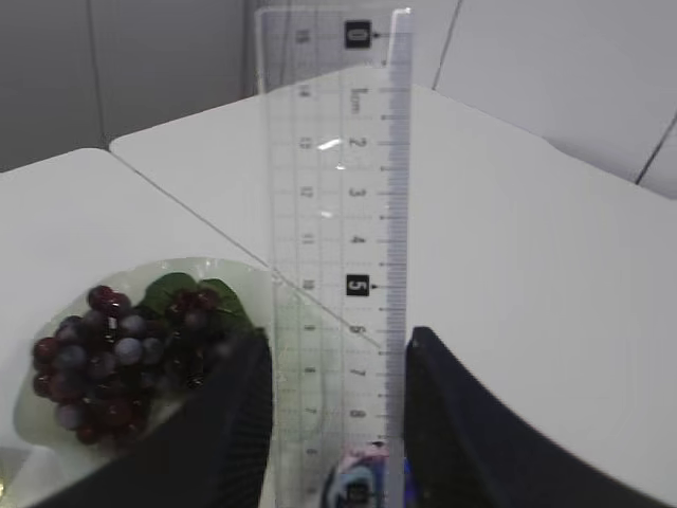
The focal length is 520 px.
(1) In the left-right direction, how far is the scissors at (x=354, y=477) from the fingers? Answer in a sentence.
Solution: The sideways correction needed to align the end effector with the scissors at (x=354, y=477) is 0.4 cm right.
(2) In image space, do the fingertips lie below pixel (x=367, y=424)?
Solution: No.
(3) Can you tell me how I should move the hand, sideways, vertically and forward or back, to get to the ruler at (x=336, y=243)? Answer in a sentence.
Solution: In the end effector's own frame, reaching the ruler at (x=336, y=243) takes a move of 0.0 cm right, 2.6 cm up and 0.1 cm back.
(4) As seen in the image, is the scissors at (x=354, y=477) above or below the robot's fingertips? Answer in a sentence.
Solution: In the image, the scissors at (x=354, y=477) is below the robot's fingertips.
